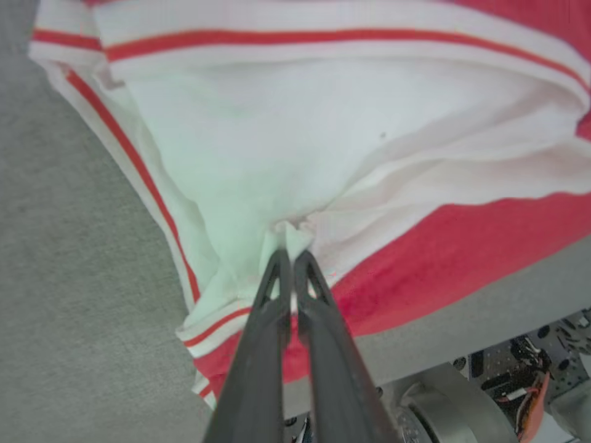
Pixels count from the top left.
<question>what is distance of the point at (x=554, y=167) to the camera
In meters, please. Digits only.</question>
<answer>0.143</answer>
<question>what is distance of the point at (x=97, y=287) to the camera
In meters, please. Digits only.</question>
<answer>0.136</answer>
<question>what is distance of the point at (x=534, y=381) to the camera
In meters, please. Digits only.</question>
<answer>0.506</answer>
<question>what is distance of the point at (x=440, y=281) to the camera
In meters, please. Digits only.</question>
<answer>0.164</answer>
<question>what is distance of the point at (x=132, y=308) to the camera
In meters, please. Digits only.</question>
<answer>0.142</answer>
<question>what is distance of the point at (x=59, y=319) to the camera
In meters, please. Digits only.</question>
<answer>0.140</answer>
